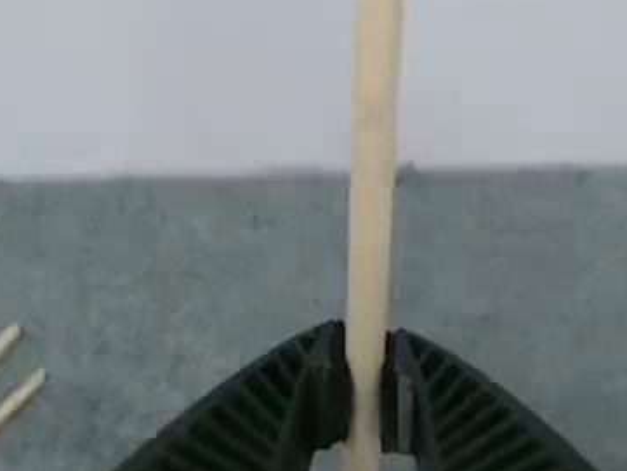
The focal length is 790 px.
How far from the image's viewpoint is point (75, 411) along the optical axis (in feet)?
1.271

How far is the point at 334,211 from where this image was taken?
0.484 meters

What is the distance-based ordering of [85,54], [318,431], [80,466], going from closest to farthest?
[318,431] < [80,466] < [85,54]

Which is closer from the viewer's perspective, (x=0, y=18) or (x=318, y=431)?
(x=318, y=431)

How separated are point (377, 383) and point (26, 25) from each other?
15.86 inches

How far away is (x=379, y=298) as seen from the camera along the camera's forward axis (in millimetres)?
127

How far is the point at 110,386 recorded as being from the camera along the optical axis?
0.395m

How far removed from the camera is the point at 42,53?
0.478m

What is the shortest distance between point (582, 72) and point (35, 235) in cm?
36.2

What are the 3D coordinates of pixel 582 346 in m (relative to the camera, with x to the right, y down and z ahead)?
(0.140, 0.058, 0.405)

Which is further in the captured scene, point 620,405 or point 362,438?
point 620,405

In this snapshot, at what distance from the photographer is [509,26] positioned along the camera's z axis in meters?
0.494

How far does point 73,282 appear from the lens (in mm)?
444

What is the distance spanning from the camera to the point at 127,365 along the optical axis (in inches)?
15.93

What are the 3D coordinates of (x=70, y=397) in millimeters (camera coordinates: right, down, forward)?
(-113, 75, 392)

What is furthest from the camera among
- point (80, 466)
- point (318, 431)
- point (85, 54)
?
point (85, 54)

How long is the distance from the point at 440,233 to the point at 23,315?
0.230m

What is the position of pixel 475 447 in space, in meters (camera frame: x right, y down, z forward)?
(0.020, 0.026, 0.098)

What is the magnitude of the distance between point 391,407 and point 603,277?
1.168ft

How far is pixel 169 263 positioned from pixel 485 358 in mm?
181

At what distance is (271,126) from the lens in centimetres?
52.7

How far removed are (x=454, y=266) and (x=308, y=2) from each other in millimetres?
180

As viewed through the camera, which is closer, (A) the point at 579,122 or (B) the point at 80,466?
(B) the point at 80,466
